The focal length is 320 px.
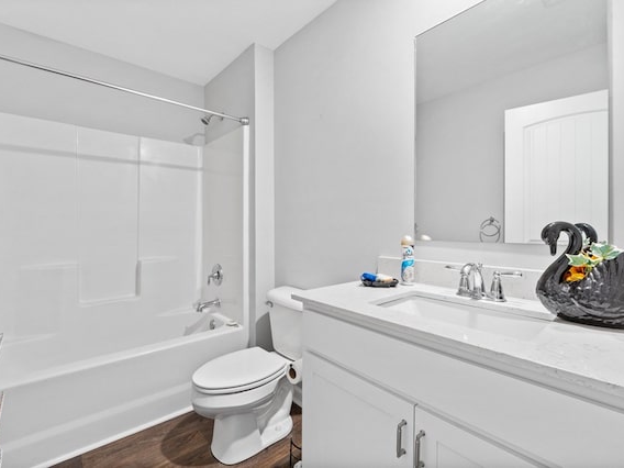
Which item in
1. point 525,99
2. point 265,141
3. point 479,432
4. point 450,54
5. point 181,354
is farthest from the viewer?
point 265,141

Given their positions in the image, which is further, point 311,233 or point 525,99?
point 311,233

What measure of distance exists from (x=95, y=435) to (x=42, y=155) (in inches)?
65.2

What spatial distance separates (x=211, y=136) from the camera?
2.62 metres

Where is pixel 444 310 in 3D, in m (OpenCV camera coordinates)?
(0.46, 0.26, 1.10)

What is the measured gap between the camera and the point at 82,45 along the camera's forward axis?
85.4 inches

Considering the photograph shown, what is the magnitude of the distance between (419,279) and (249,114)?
1556mm

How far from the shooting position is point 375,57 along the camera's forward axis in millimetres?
1521

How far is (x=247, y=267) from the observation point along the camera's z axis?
2.14 metres

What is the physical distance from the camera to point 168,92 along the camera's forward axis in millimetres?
2592

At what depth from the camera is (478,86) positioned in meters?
1.23

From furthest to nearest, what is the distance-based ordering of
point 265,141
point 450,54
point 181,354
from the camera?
point 265,141 → point 181,354 → point 450,54

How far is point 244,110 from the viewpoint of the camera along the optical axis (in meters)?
2.23

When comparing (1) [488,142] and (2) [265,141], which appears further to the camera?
(2) [265,141]

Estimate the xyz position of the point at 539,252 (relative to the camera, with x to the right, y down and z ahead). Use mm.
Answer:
(756, 60, 1059)

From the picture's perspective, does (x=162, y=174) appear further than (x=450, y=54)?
Yes

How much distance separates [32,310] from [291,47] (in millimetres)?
2266

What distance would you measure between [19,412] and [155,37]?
219 centimetres

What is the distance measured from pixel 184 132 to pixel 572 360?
2814 millimetres

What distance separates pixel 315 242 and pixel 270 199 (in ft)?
1.75

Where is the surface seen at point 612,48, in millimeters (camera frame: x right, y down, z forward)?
(869, -535, 924)

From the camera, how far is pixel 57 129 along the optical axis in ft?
6.65

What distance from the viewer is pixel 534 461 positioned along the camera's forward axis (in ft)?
1.91
